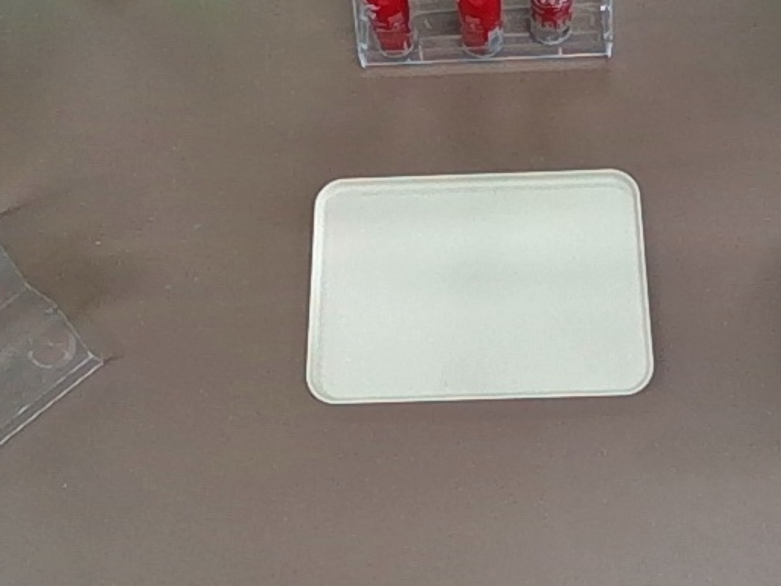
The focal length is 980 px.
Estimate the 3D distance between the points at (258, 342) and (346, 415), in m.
0.13
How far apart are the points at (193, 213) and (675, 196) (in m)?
0.57
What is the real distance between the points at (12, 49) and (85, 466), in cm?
56.3
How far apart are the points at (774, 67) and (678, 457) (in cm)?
49.3
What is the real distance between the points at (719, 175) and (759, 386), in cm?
25.4
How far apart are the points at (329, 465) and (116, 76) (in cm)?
57.6
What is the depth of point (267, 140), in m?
1.21
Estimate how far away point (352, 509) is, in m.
1.03
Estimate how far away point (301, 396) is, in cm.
108.2
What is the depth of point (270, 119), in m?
1.22
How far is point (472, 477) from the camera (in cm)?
104.0
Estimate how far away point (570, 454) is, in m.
1.05
